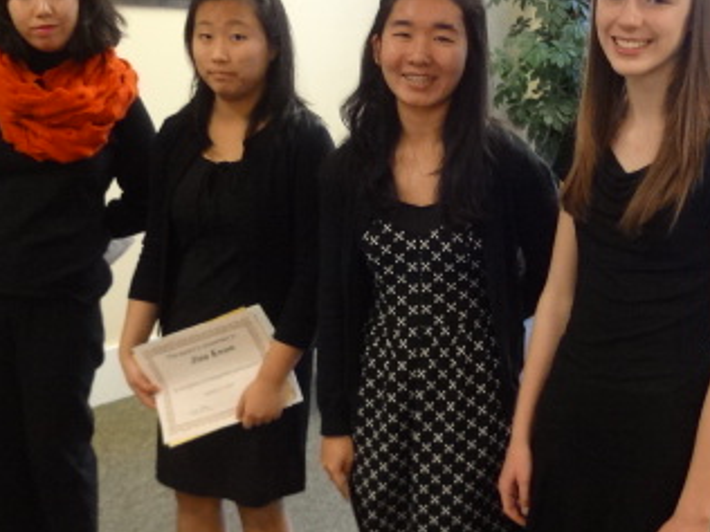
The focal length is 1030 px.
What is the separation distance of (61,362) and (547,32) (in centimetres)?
284

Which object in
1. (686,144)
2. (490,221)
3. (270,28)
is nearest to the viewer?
(686,144)

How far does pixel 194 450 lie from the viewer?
183 cm

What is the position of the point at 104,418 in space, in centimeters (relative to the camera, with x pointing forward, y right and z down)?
(340, -82, 50)

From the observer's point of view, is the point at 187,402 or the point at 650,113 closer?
the point at 650,113

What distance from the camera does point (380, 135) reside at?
4.93 ft

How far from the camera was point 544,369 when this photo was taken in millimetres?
1368

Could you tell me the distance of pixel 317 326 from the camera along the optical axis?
1.64 meters

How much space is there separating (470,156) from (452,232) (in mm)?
108

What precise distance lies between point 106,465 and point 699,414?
2.17 m

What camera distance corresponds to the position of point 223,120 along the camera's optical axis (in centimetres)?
175

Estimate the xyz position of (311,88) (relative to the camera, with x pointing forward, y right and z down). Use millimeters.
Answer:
(4041, -168, -689)

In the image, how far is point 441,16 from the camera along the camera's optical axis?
4.63 ft

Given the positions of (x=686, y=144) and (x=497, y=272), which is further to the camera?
(x=497, y=272)

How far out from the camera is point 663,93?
1.22 meters

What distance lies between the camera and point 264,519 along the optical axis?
1897 millimetres

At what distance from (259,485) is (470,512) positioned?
448mm

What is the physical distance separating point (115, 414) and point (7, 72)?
179cm

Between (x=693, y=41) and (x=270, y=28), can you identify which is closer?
(x=693, y=41)

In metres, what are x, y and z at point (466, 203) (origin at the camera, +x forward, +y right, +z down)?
(1.41, 0.15, -0.09)

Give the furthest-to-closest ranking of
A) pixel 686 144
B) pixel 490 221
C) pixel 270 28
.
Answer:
pixel 270 28
pixel 490 221
pixel 686 144

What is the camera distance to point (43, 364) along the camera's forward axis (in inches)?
77.9

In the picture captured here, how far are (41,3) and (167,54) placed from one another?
5.57 ft
